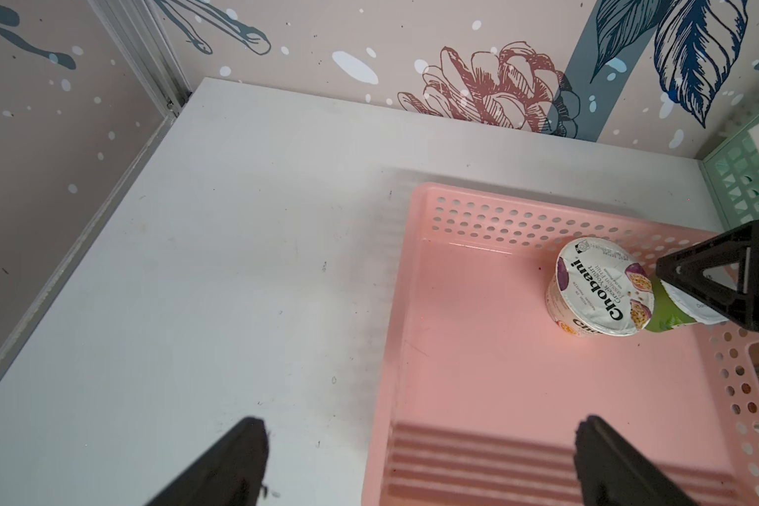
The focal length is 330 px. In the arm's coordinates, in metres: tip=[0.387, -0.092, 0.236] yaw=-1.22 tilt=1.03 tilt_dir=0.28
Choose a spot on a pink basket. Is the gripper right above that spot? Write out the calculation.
Pink basket: pixel (467, 216)
Going straight down, the gripper lands at: (392, 451)
Error right in the picture ≈ 0.067 m
Error up in the picture ≈ 0.195 m
Picture right, in the arm's axes = (cos(yaw), sin(yaw)) = (cos(-1.22), sin(-1.22)) = (0.344, -0.939)
Picture up, in the arm's axes = (-sin(yaw), cos(yaw)) = (0.939, 0.344)
Move = error right · picture right + error up · picture up = 0.067 · (0.344, -0.939) + 0.195 · (0.939, 0.344) = (0.206, 0.004) m
New position = tip + move = (0.387, -0.092) + (0.206, 0.004) = (0.593, -0.088) m
Distance to move = √(0.206² + 0.004²) = 0.206 m
Lined up (within 0.02 m)? 0.206 ≥ 0.02, so no
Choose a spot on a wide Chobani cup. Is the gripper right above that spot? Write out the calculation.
Wide Chobani cup: pixel (601, 294)
Going straight down, the gripper lands at: (392, 451)
Error right in the picture ≈ 0.186 m
Error up in the picture ≈ 0.116 m
Picture right, in the arm's axes = (cos(yaw), sin(yaw)) = (cos(-1.22), sin(-1.22)) = (0.344, -0.939)
Picture up, in the arm's axes = (-sin(yaw), cos(yaw)) = (0.939, 0.344)
Move = error right · picture right + error up · picture up = 0.186 · (0.344, -0.939) + 0.116 · (0.939, 0.344) = (0.173, -0.135) m
New position = tip + move = (0.387, -0.092) + (0.173, -0.135) = (0.560, -0.227) m
Distance to move = √(0.173² + (-0.135)²) = 0.219 m
Lined up (within 0.02 m)? 0.219 ≥ 0.02, so no
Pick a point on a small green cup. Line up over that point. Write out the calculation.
Small green cup: pixel (665, 316)
Going straight down, the gripper lands at: (392, 451)
Error right in the picture ≈ 0.250 m
Error up in the picture ≈ 0.101 m
Picture right, in the arm's axes = (cos(yaw), sin(yaw)) = (cos(-1.22), sin(-1.22)) = (0.344, -0.939)
Picture up, in the arm's axes = (-sin(yaw), cos(yaw)) = (0.939, 0.344)
Move = error right · picture right + error up · picture up = 0.250 · (0.344, -0.939) + 0.101 · (0.939, 0.344) = (0.181, -0.200) m
New position = tip + move = (0.387, -0.092) + (0.181, -0.200) = (0.568, -0.292) m
Distance to move = √(0.181² + (-0.200)²) = 0.270 m
Lined up already (within 0.02 m)? 0.270 ≥ 0.02, so no
